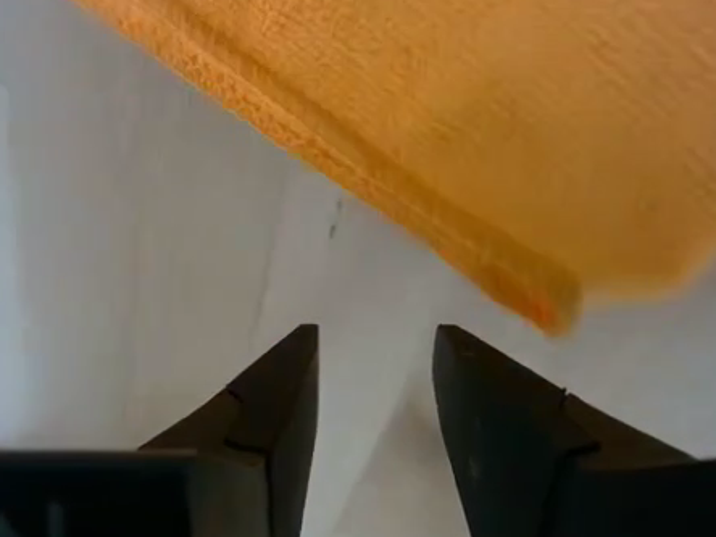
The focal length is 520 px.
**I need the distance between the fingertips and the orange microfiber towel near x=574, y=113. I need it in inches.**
about 2.4 in

